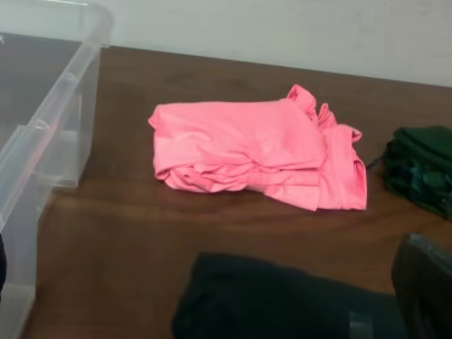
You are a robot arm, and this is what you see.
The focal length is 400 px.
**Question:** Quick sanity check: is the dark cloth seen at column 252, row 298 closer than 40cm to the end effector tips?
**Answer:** Yes.

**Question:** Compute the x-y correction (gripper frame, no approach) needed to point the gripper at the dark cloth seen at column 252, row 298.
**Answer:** 3.3cm to the right, 13.4cm down.

